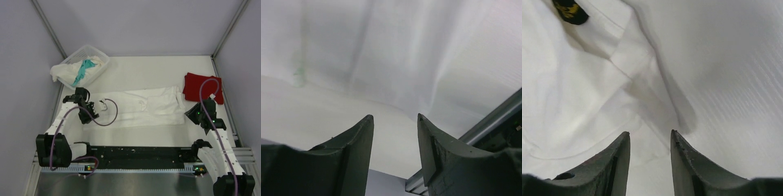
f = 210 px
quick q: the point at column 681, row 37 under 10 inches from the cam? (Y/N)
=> Y
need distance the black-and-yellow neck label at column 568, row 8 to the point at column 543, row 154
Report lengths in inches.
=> 9 inches
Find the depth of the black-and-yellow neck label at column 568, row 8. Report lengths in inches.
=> 8 inches
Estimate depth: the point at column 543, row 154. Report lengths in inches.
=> 12 inches
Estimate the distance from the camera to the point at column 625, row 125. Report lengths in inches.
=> 9 inches
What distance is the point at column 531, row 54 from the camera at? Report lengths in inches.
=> 10 inches
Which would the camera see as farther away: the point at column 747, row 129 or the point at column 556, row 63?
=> The point at column 556, row 63
